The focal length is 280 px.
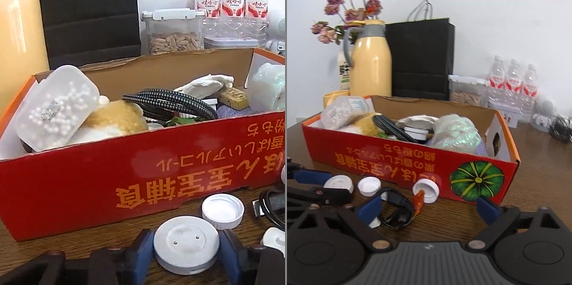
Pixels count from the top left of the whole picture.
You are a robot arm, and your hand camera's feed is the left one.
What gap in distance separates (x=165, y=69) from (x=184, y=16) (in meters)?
0.159

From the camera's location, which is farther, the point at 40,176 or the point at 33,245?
the point at 33,245

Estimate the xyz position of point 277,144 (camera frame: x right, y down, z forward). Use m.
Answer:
(0.099, 0.000, 0.187)

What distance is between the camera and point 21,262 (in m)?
0.171

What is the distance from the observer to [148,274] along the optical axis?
0.149m

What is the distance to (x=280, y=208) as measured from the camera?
0.552 ft

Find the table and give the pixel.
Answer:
(5, 272)

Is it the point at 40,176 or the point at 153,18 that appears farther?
the point at 153,18

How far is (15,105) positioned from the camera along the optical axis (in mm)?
252

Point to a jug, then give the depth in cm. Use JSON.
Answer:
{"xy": [5, 42], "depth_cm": 34.3}

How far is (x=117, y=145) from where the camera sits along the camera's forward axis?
16.1 cm

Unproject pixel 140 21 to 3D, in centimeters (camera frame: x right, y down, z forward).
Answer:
(-1.2, -24.6, 52.6)

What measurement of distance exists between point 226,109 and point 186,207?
0.401 feet

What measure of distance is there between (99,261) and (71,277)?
0.014 meters

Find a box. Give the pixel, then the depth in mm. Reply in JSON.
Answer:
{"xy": [123, 179], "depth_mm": 175}

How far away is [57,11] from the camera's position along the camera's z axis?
464 mm

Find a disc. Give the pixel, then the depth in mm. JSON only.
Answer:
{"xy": [186, 246], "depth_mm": 146}

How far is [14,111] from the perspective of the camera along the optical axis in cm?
24.3

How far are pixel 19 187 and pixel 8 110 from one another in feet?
0.327

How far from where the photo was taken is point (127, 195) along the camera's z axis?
18.2 centimetres

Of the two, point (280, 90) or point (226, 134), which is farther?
point (280, 90)
